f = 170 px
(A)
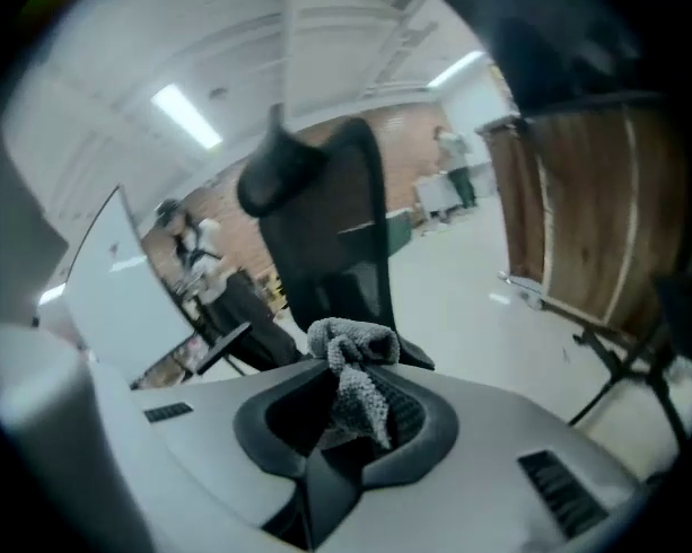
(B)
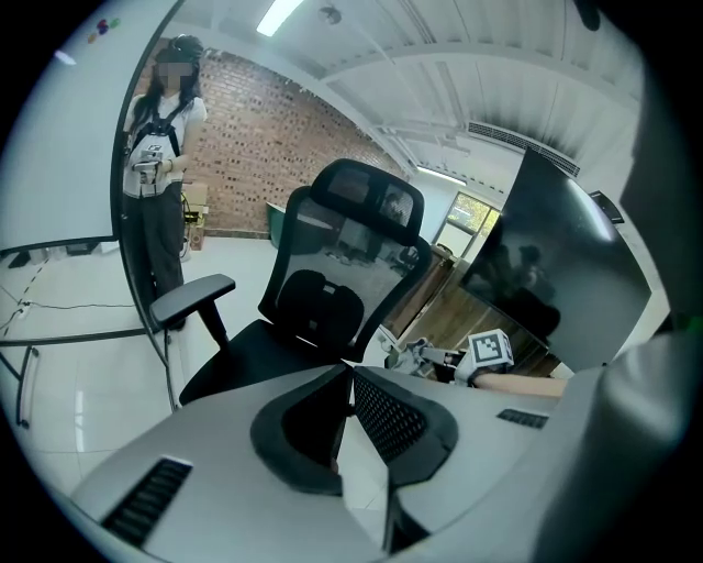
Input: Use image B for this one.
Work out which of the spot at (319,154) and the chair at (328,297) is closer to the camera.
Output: The chair at (328,297)
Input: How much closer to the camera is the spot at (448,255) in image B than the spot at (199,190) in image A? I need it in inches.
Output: 35.3 inches
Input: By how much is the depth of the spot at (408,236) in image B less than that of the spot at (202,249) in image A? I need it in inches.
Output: 19.6 inches
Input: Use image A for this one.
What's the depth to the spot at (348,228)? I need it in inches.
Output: 12.7 inches
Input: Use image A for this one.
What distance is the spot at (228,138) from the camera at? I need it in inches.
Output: 80.8 inches
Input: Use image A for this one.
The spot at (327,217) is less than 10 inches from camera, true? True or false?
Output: False
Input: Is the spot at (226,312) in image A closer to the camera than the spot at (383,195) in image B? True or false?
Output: False
